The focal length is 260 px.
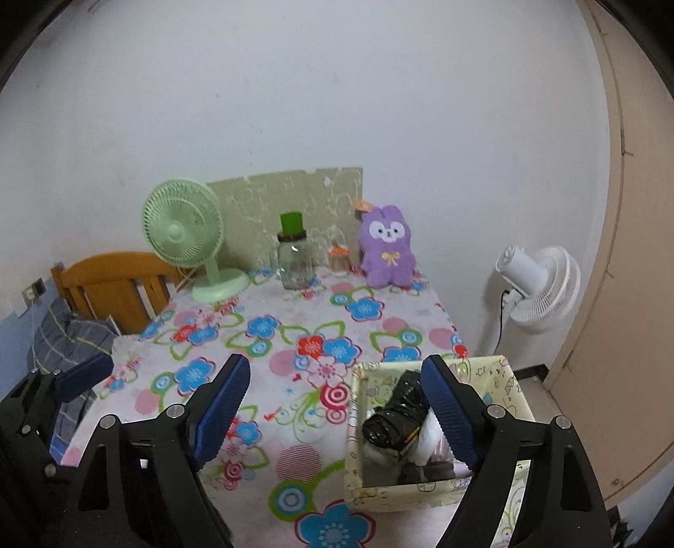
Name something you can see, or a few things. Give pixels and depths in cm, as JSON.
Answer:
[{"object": "tabletop", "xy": [295, 337], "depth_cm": 48.1}, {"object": "purple plush", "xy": [388, 247], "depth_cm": 61.1}, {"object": "fabric box", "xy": [438, 491], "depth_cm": 14.6}]

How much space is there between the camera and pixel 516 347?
95.6cm

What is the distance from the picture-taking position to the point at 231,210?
0.68m

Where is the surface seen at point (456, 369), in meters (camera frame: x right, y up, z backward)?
(0.144, -0.095, -0.274)

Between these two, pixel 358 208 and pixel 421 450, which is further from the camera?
pixel 358 208

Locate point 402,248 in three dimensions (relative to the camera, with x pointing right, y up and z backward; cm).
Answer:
(16.4, 9.9, -61.7)

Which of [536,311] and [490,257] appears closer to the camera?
[536,311]

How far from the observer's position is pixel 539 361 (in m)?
1.02

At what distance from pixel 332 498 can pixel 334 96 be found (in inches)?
31.29

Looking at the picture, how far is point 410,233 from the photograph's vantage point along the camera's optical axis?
0.65m

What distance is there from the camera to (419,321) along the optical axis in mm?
504

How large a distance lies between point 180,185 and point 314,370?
0.45 meters

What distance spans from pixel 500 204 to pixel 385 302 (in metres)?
0.51

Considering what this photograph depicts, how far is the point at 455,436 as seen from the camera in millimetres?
73

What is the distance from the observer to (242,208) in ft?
2.23

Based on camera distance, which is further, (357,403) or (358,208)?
(358,208)

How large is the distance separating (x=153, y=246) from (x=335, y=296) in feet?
1.53

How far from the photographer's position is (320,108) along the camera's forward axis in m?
0.55
